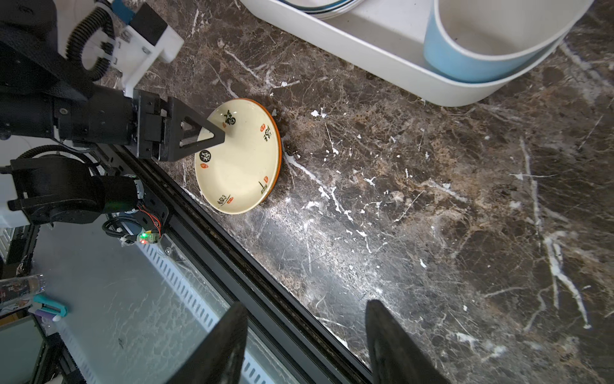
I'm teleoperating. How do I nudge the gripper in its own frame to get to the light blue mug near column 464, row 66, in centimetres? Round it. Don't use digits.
Right by eleven centimetres; up by nine centimetres; forward by eleven centimetres.
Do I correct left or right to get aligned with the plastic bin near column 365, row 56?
Right.
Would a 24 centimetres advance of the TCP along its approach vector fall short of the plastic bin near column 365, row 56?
No.
